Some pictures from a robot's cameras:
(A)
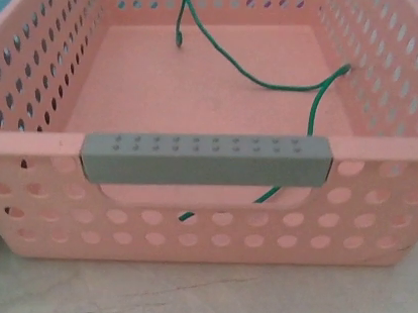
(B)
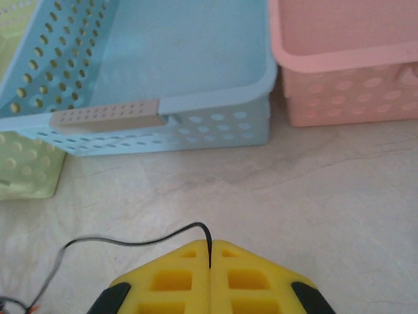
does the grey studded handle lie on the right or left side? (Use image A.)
left
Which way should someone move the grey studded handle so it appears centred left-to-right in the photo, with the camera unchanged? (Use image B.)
right
